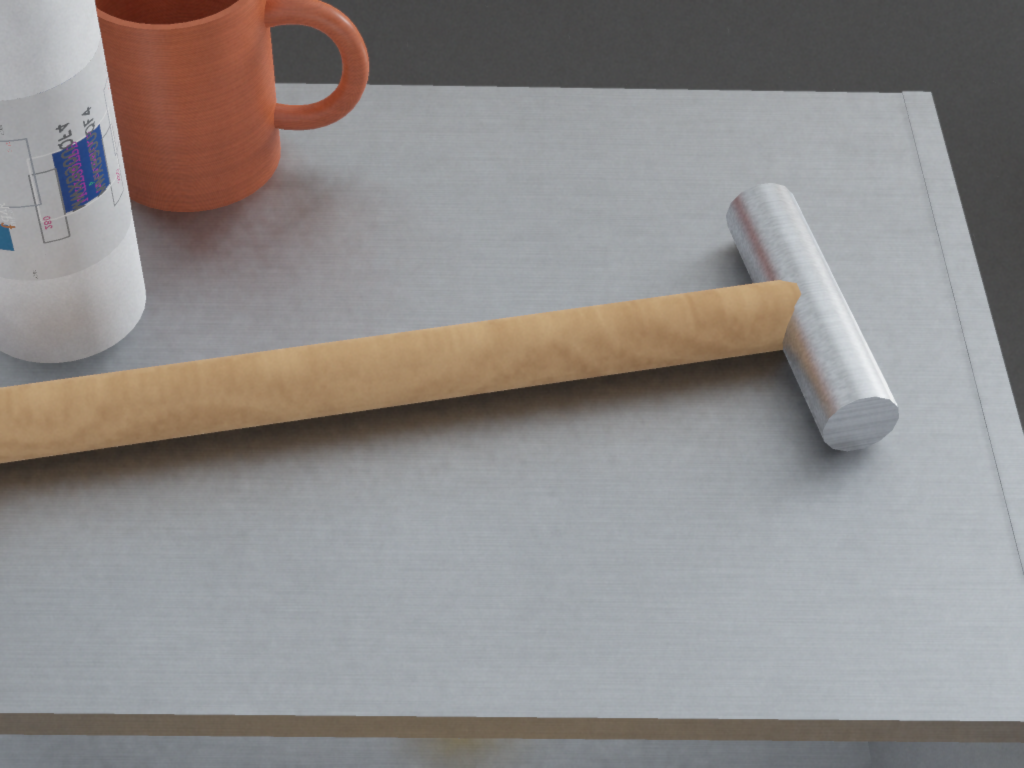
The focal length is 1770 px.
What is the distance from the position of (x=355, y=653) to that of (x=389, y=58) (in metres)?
2.080

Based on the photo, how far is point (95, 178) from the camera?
0.580 meters

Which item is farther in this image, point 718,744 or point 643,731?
point 718,744

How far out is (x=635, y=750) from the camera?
2.572 feet

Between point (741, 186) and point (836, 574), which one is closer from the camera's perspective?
point (836, 574)

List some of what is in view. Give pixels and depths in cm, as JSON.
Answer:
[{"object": "mug", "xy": [212, 93], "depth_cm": 64.3}]

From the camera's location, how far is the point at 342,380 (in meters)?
0.592

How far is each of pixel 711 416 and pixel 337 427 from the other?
0.129 m

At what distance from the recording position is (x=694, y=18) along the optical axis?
8.625 feet

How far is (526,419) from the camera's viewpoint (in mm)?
610

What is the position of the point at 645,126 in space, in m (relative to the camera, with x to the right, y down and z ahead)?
(0.054, -0.105, 0.722)

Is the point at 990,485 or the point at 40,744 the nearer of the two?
the point at 990,485

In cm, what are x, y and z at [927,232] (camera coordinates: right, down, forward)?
(16.0, -5.8, 68.1)

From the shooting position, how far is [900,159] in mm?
711

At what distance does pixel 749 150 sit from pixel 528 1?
199.5cm

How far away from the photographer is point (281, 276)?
0.656m

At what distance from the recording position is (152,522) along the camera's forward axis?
1.889 feet

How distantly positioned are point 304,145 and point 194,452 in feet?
0.539
